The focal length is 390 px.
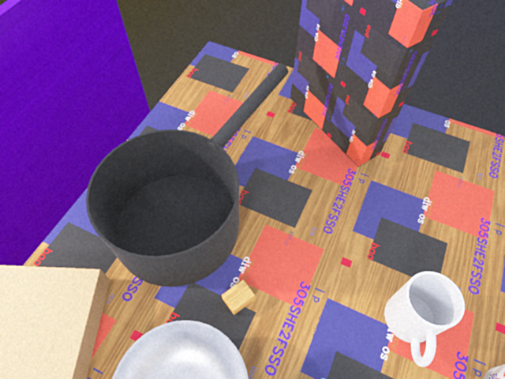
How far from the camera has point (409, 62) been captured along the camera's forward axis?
497 millimetres

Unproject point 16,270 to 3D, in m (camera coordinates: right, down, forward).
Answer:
(-0.318, 0.109, 0.525)

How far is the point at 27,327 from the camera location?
19.12 inches

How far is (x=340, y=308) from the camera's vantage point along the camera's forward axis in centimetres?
54.6

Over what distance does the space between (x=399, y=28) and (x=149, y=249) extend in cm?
45.1

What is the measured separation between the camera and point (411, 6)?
434 mm

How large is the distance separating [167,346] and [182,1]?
1895 mm

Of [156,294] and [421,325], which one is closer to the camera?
[421,325]

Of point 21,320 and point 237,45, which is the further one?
point 237,45

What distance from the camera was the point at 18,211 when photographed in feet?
2.818

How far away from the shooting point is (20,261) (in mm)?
923

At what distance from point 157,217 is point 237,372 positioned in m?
0.262

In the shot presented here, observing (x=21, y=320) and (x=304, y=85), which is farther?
(x=304, y=85)

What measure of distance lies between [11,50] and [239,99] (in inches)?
16.52

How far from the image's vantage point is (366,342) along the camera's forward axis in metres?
0.522

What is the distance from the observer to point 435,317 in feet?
1.732

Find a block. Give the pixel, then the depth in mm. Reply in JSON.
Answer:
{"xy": [238, 297], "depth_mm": 534}

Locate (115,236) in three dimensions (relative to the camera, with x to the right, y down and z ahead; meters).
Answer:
(-0.210, 0.072, 0.597)
